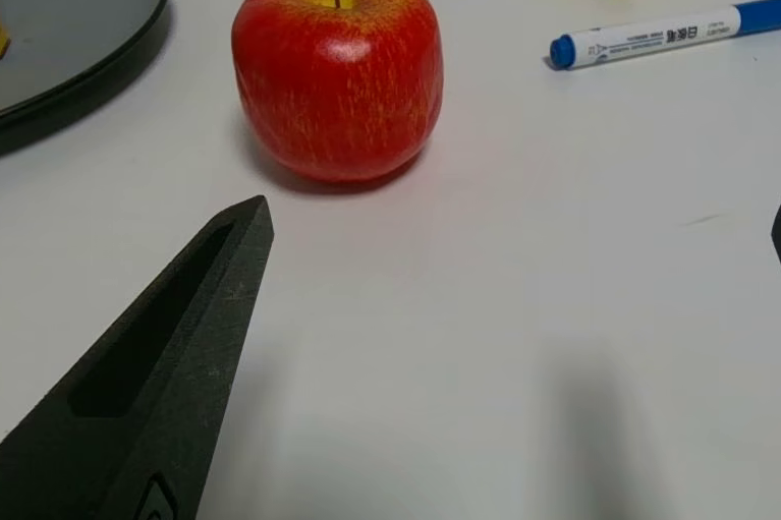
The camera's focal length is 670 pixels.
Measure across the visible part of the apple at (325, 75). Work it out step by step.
Physical size ≈ 7.3 cm
Endpoints: (236, 75), (442, 75)
Size in pixels = 442 - 236 = 206 px
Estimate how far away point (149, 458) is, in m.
0.078
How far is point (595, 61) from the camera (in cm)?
32.8
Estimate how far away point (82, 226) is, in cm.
23.9
